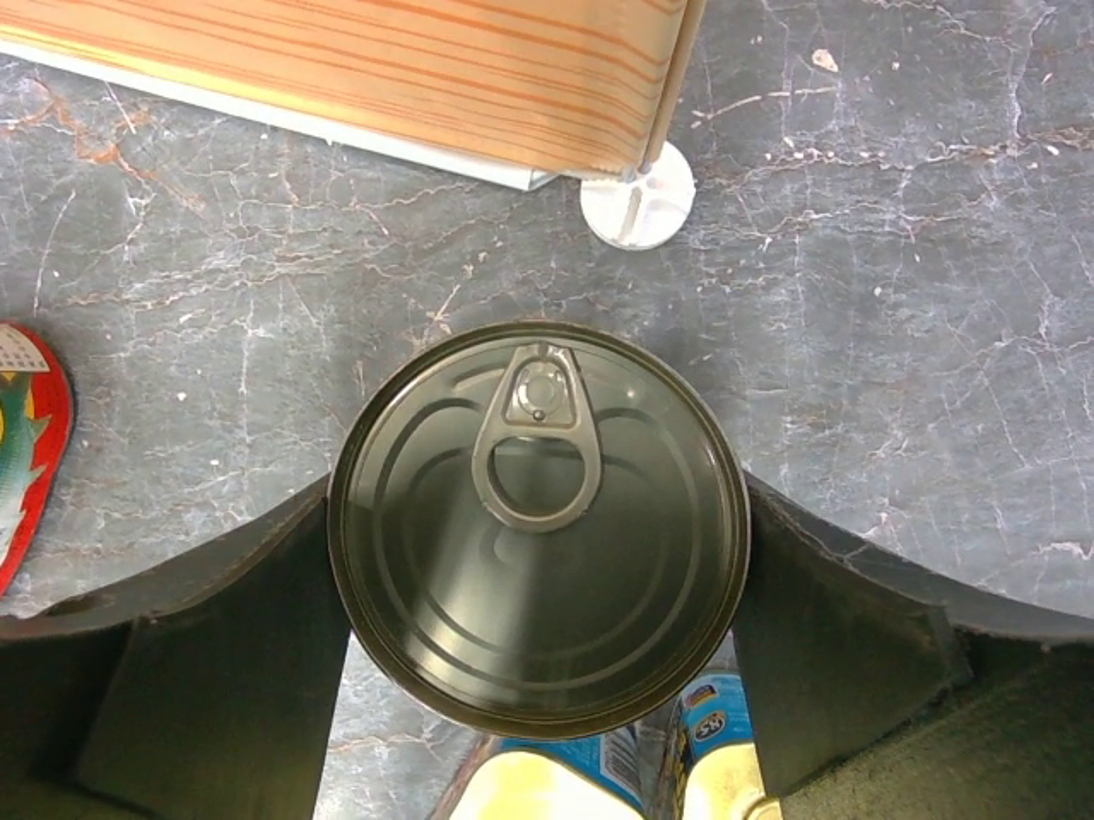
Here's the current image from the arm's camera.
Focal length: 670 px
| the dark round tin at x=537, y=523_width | 73 mm |
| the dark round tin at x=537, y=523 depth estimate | 112 mm |
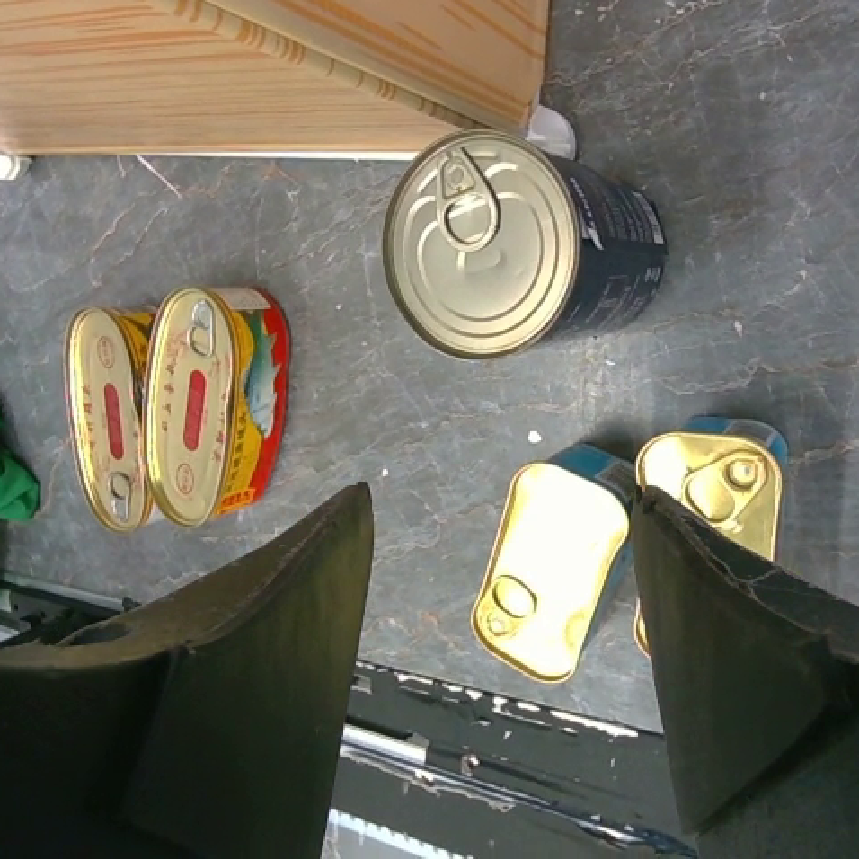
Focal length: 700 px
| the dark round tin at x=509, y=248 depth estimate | 227 mm |
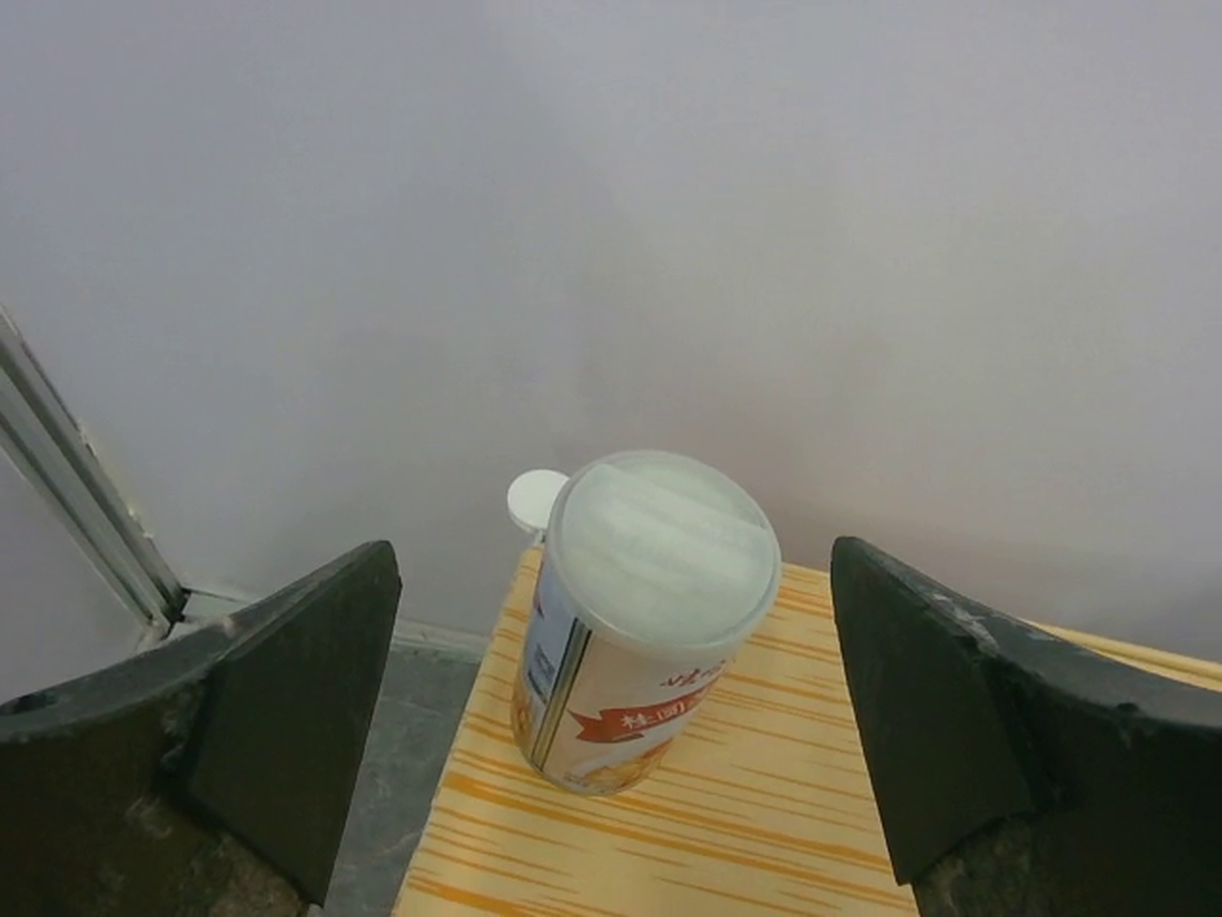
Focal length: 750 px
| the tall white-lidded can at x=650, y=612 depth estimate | 198 mm |
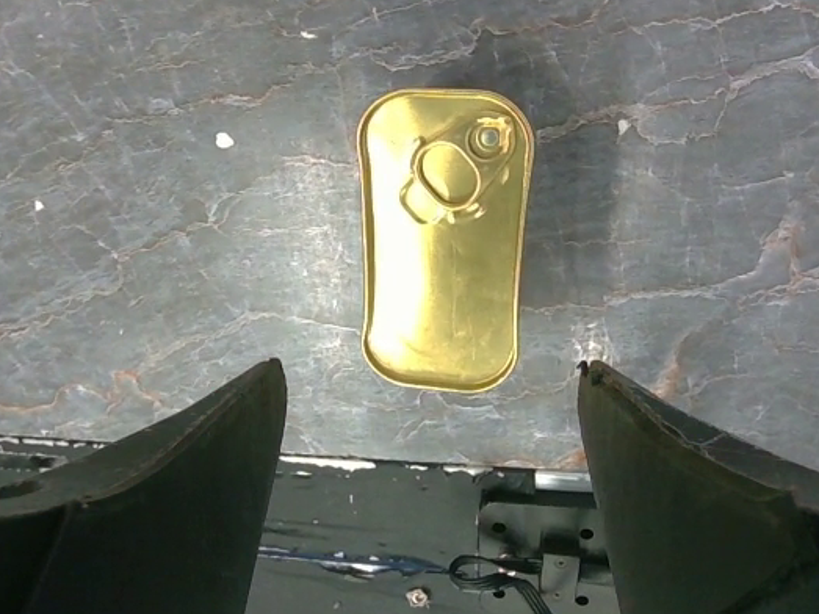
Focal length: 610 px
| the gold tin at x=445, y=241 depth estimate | 201 mm |
